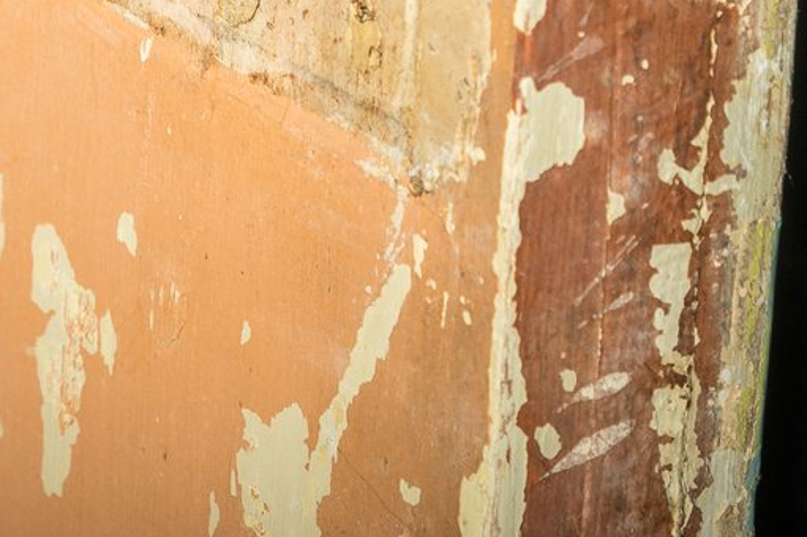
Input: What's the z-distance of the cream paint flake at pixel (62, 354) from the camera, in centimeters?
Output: 71.9 cm from the camera.
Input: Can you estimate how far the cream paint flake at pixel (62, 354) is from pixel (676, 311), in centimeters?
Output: Straight line: 15.3 cm.
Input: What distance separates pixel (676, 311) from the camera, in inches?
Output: 24.4 in, roughly.
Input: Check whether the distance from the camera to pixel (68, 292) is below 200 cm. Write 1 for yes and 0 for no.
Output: 1
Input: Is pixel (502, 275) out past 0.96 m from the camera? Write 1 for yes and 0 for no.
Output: 0
